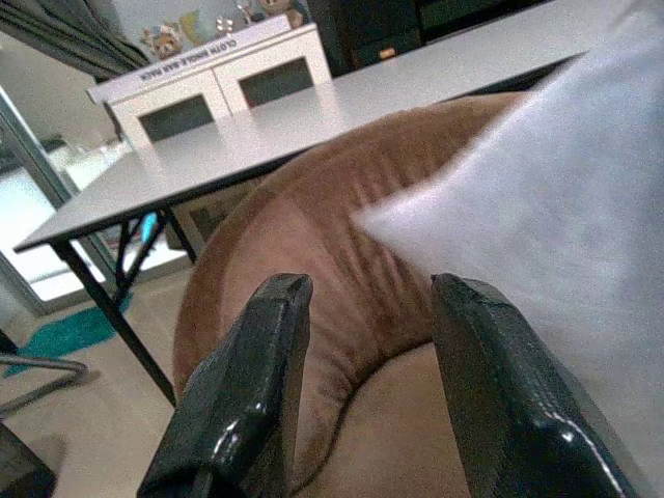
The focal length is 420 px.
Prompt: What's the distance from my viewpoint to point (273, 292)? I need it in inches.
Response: Depth: 3.3 in.

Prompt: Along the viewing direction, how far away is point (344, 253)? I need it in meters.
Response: Roughly 0.673 m.

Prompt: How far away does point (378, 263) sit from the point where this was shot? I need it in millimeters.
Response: Estimated at 681 mm.

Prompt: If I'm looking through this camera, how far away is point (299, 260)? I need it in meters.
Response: Somewhere near 0.641 m.

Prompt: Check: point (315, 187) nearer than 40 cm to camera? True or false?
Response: false

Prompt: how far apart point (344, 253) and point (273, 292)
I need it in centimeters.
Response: roughly 59.1 cm

